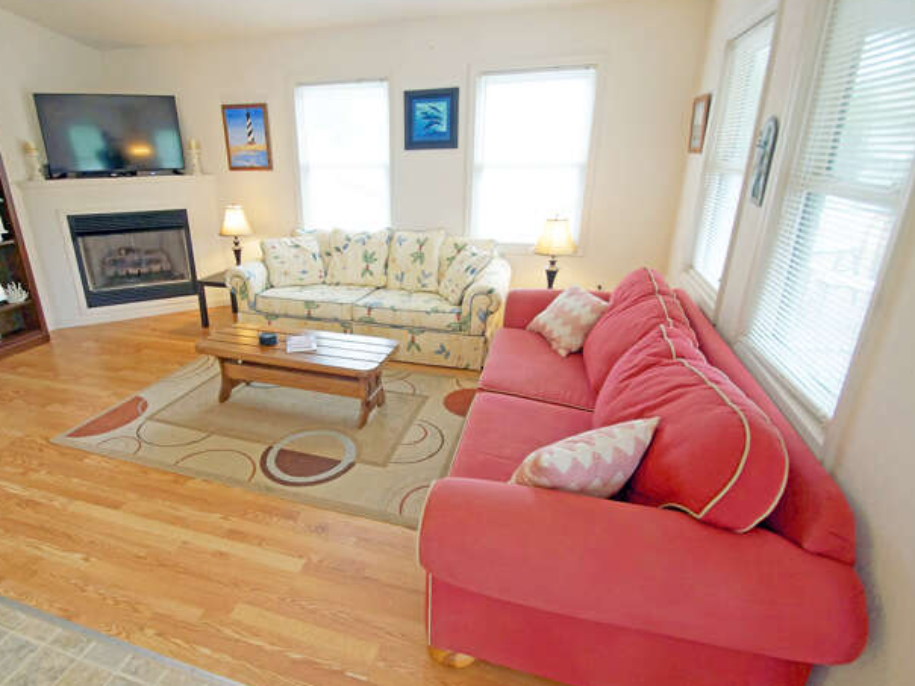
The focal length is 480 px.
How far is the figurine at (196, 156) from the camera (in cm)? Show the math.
Endpoints: (191, 136), (196, 175)
Real size ≈ 38.0 cm
Apparent size = √((196 - 191)² + (175 - 136)²) = 39 px
Distance from the camera = focal length × real size / apparent size = 480 × 38.0 / 39 = 467.7 cm
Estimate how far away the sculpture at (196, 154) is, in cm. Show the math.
Endpoints: (191, 136), (196, 175)
Real size ≈ 38.0 cm
Apparent size = √((196 - 191)² + (175 - 136)²) = 39 px
Distance from the camera = focal length × real size / apparent size = 480 × 38.0 / 39 = 467.7 cm
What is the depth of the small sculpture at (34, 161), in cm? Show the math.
Endpoints: (28, 140), (37, 181)
Real size ≈ 35.2 cm
Apparent size = √((37 - 28)² + (181 - 140)²) = 42 px
Distance from the camera = focal length × real size / apparent size = 480 × 35.2 / 42 = 402.3 cm
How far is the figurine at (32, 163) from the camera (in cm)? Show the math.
Endpoints: (28, 140), (37, 181)
Real size ≈ 35.2 cm
Apparent size = √((37 - 28)² + (181 - 140)²) = 42 px
Distance from the camera = focal length × real size / apparent size = 480 × 35.2 / 42 = 402.3 cm
